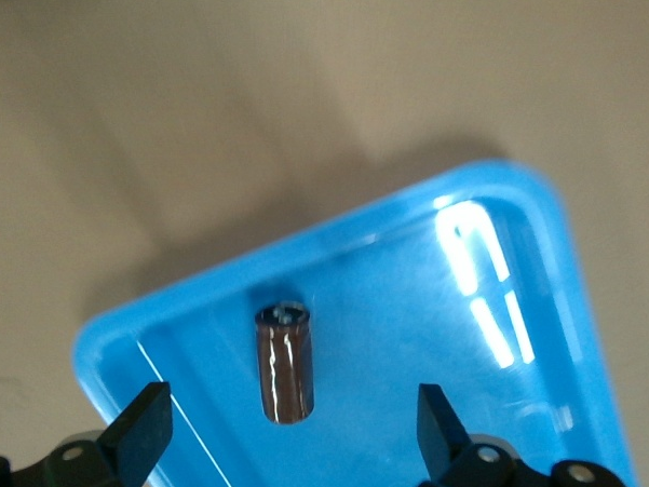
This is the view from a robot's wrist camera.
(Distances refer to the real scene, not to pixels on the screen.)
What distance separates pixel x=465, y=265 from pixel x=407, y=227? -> 3.8cm
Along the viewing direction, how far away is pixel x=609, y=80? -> 19.3cm
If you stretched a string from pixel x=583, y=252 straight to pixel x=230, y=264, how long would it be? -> 18.1cm
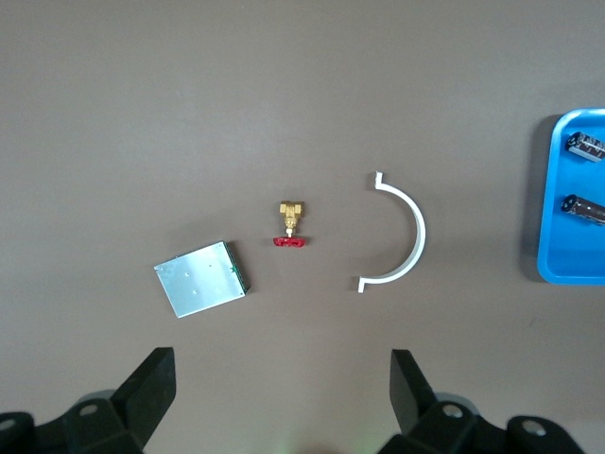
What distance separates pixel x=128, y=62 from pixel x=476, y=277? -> 67.0cm
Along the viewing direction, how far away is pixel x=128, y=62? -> 58.6cm
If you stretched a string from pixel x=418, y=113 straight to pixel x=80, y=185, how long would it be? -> 57.9cm
